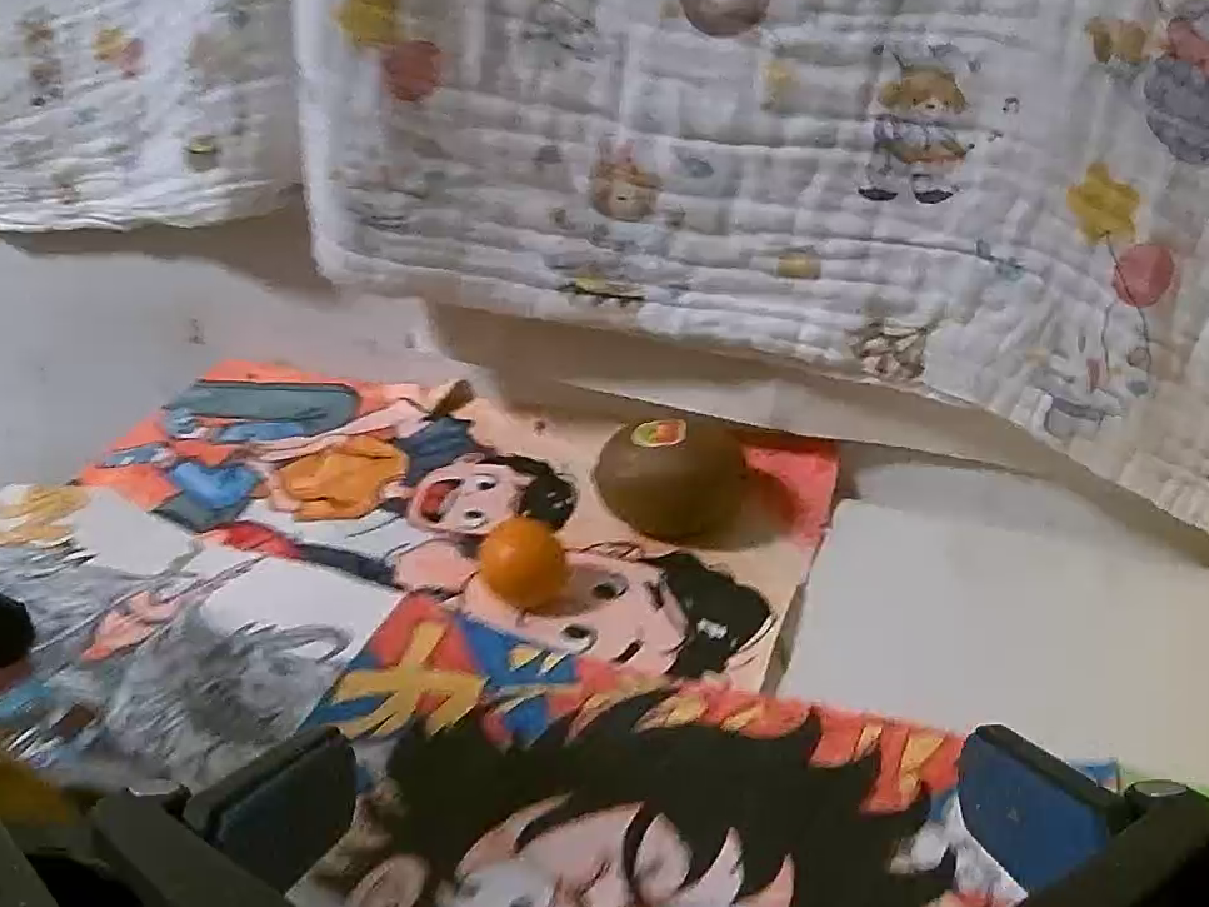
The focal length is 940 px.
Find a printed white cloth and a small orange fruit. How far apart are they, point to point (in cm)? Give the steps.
Printed white cloth: pixel (94, 33), depth ~ 45.0 cm
Small orange fruit: pixel (524, 569), depth ~ 34.8 cm
Offset across the image ~ 43.8 cm
Depth offset = 45.0 - 34.8 = 10.2 cm
Straight-line distance = sqrt(offset across the image**2 + depth offset**2) = sqrt(43.8**2 + 10.2**2) = 45.0 cm
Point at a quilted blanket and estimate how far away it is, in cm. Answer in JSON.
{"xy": [942, 21], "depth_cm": 30.1}
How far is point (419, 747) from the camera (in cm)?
29.2
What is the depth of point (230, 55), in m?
0.399
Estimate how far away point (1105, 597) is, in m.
0.360
